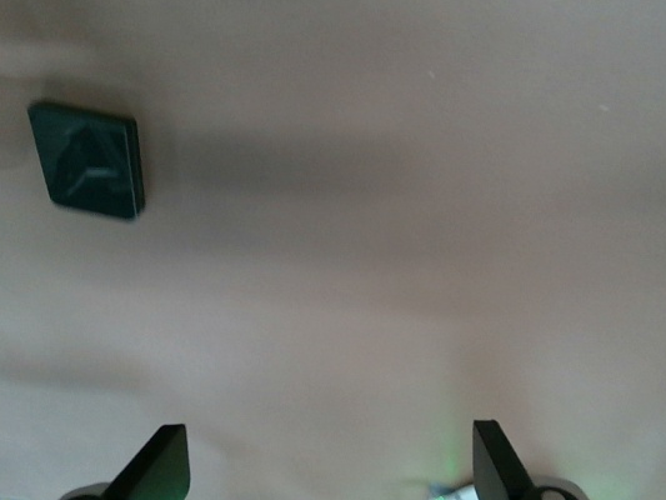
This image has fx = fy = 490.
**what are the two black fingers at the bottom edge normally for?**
Gripping and picking up objects

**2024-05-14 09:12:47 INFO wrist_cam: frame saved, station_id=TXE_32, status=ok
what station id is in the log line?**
TXE_32

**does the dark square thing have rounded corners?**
Yes, rounded corners

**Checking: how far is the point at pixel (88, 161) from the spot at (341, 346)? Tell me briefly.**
10.3 inches or so.

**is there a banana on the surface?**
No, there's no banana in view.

